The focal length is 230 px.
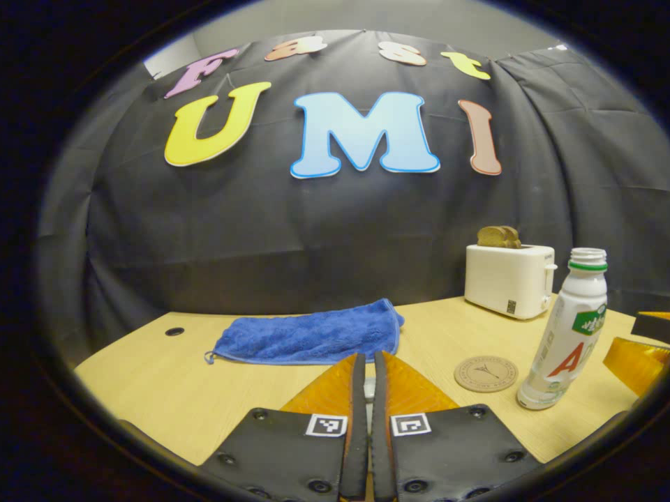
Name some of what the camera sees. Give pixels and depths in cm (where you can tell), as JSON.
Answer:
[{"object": "table", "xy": [148, 388]}, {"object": "coaster", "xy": [486, 373], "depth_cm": 21.5}]

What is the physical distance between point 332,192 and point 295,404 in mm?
540

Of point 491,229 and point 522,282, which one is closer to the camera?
point 522,282

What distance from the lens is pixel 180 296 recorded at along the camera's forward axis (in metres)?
0.599

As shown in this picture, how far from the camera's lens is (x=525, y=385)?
135 mm

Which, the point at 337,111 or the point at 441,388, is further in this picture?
the point at 337,111

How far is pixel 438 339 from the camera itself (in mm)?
368

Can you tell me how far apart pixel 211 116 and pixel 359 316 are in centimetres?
79.9

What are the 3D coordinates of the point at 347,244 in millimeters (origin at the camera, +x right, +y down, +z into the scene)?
(30, -19, 571)

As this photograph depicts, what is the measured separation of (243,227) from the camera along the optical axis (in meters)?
0.564

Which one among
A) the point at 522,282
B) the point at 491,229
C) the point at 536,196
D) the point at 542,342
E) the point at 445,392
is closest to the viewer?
the point at 542,342

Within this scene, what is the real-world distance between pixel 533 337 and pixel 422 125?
2.201 feet

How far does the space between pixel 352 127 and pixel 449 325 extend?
62.2 centimetres

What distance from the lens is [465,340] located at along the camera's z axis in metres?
0.337

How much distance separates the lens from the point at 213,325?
522mm

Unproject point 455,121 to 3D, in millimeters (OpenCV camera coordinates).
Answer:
(354, -471, 521)

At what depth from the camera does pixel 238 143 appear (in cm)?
53.9

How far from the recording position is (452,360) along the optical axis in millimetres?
286
